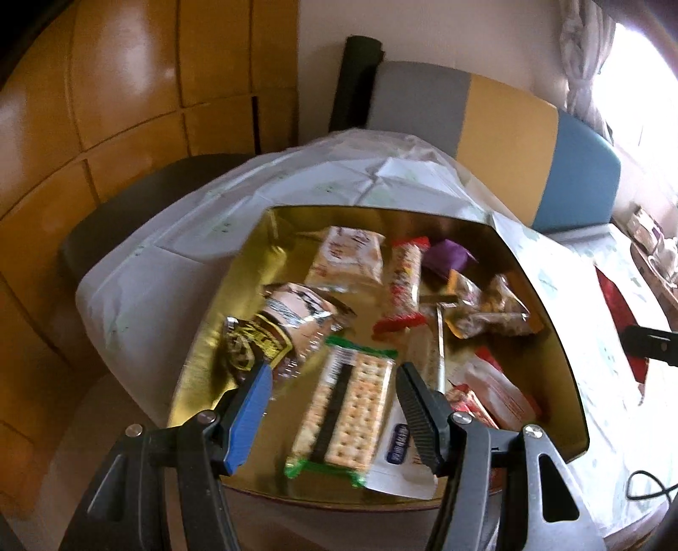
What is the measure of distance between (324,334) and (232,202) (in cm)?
30.0

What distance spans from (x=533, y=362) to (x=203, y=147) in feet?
3.531

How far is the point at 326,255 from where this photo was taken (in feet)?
0.812

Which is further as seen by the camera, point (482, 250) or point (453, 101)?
point (453, 101)

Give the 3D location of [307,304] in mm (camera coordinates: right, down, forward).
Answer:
(-20, 6, 205)

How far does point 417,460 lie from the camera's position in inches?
5.40

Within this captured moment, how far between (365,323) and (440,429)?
0.161 meters

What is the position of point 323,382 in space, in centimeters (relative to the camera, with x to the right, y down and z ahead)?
(-0.6, 5.8, 16.8)

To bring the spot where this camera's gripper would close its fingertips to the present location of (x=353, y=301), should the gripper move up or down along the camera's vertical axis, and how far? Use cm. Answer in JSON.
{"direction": "up", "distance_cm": 2.9}

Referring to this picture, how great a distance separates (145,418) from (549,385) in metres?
0.350

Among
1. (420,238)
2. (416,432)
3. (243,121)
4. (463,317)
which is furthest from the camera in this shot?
(243,121)

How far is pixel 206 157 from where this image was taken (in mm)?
646

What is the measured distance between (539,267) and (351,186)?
1.128ft

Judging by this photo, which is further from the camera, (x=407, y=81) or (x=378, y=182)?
(x=407, y=81)

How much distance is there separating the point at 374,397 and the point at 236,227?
0.290 meters

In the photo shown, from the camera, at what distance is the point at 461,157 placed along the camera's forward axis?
772mm

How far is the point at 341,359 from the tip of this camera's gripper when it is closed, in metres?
0.053

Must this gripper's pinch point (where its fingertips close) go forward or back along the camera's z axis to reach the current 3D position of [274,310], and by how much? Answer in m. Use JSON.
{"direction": "forward", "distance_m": 0.059}

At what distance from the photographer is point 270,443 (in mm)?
153

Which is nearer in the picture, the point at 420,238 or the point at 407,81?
the point at 420,238

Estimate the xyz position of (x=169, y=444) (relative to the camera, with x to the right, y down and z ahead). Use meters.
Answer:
(-0.052, 0.047, 0.061)

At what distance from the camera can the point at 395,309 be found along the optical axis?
204mm

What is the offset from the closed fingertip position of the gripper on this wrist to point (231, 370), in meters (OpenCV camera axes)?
(-0.071, 0.017, 0.037)

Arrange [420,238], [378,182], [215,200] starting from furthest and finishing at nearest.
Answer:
[378,182] > [215,200] > [420,238]

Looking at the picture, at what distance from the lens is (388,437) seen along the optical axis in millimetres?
153

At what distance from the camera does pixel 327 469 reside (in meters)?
0.130
